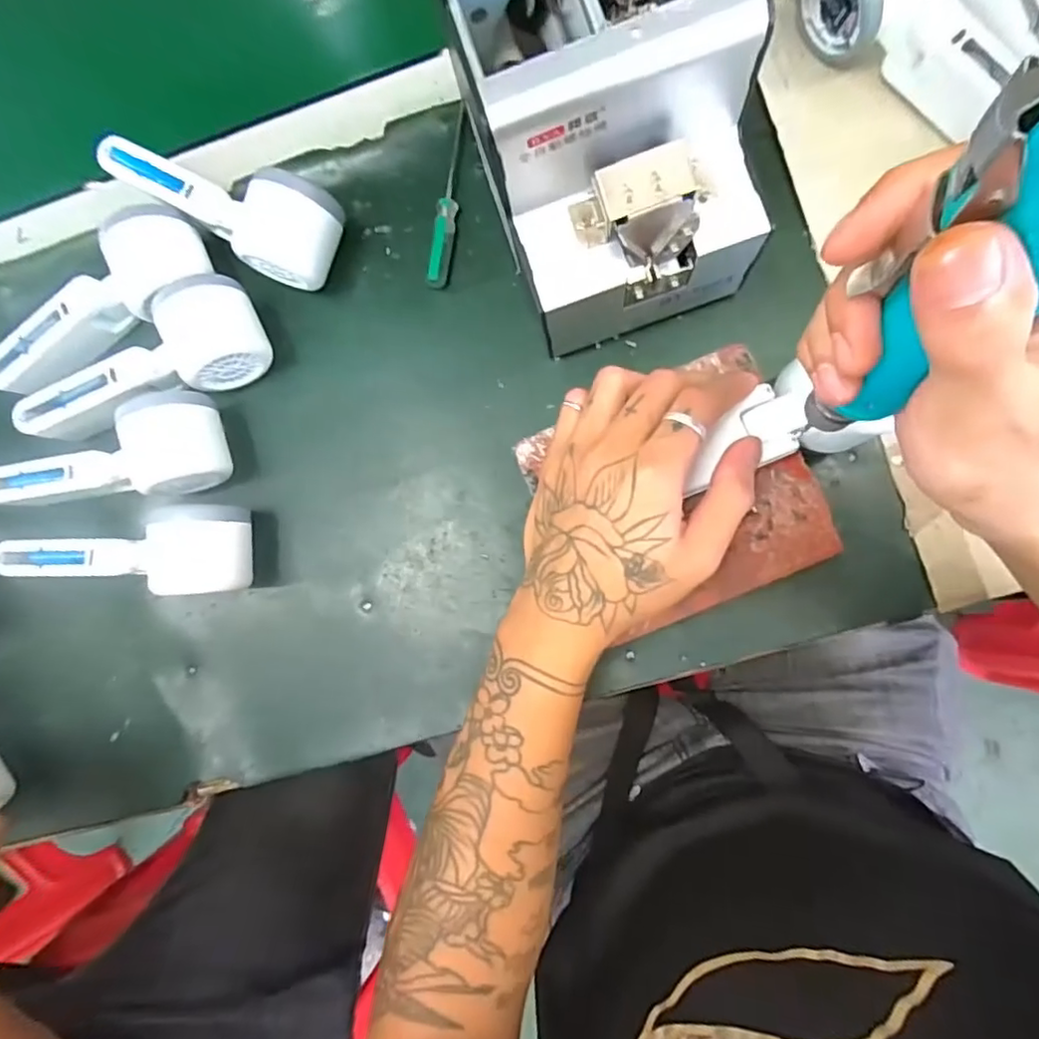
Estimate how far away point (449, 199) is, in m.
0.395
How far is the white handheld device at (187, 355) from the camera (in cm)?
40.2
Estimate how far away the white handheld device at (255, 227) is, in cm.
40.1
